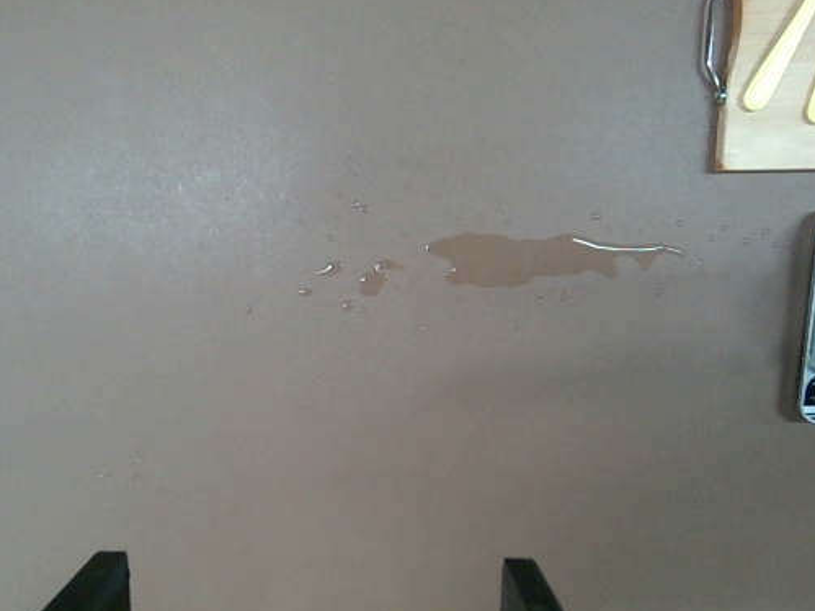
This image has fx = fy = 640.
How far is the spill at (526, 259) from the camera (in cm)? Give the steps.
Real size ≈ 19.9 cm
Edges: (443, 259), (654, 259)
Apparent size = 654 - 443 = 211 px
Depth = focal length × real size / apparent size = 640 × 19.9 / 211 = 60.4 cm
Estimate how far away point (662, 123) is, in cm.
57.1
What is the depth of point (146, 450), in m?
0.648
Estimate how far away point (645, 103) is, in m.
0.568
